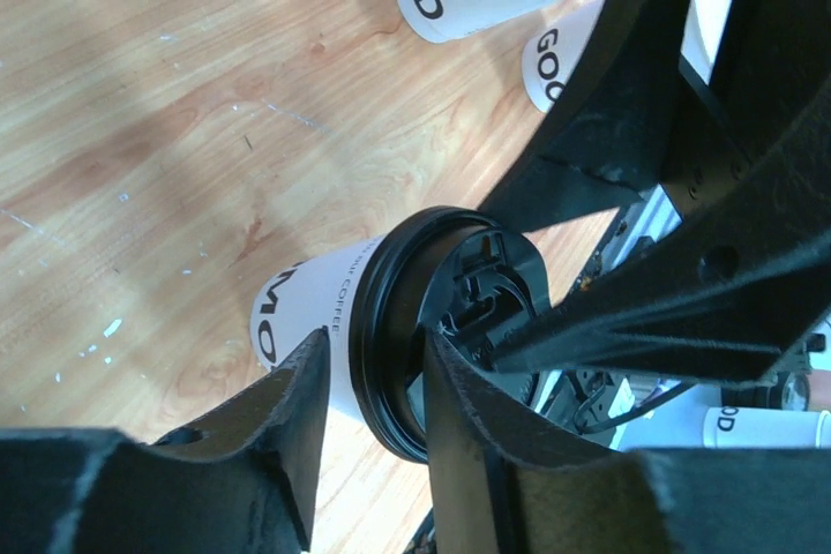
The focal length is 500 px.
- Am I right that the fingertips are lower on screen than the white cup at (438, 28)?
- Yes
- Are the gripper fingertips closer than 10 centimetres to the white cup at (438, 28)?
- No
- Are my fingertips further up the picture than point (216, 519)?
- Yes
